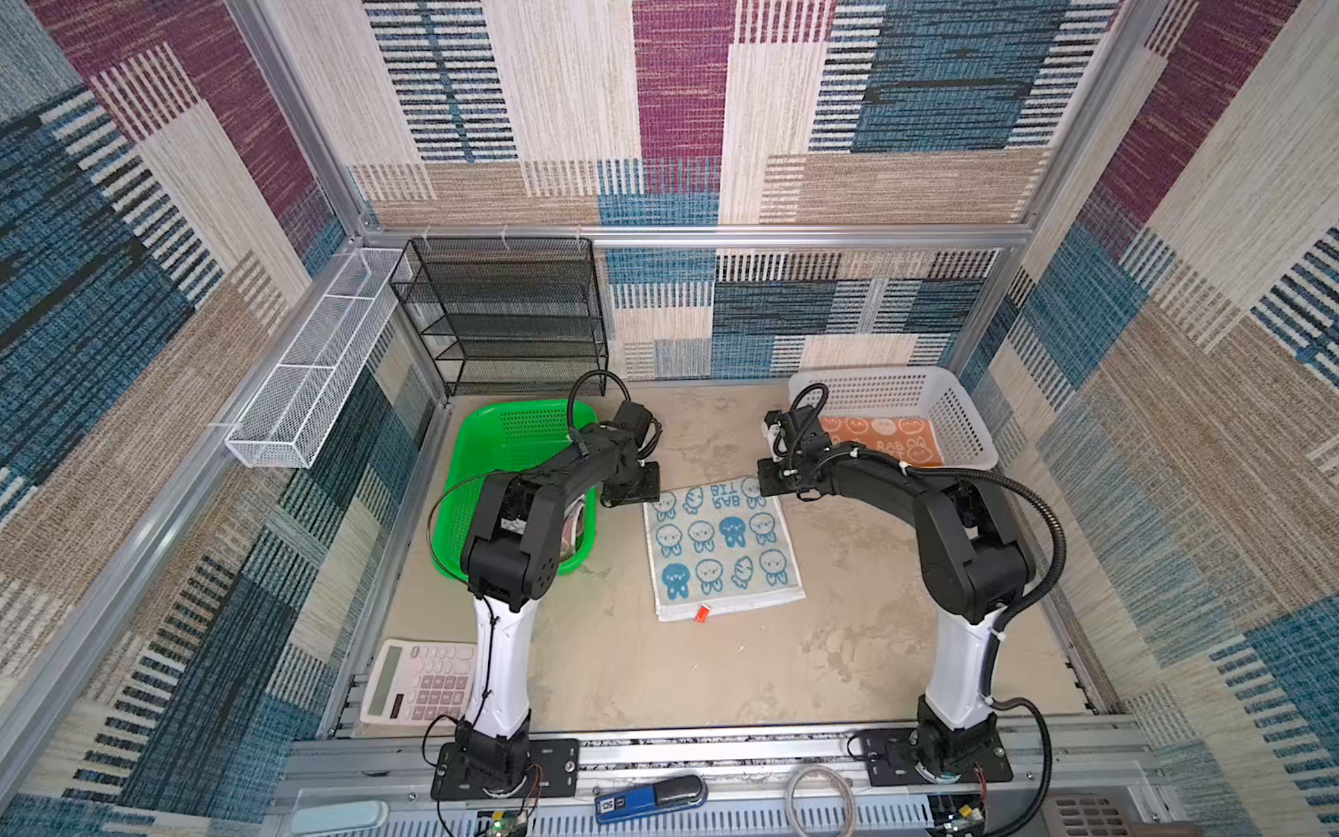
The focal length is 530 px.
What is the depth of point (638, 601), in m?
0.907
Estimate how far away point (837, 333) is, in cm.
118.7
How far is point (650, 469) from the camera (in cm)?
94.0
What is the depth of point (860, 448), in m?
0.735
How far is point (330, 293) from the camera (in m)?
0.832
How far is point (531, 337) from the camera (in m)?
1.163
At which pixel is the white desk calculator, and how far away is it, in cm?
(411, 682), 80.9 cm
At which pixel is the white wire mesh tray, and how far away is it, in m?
(290, 416), 0.719 m
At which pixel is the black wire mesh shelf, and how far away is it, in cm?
(503, 315), 111.6 cm
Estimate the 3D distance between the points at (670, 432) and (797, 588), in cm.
42.2
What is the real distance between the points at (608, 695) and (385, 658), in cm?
34.7
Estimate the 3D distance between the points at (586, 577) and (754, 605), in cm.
29.8
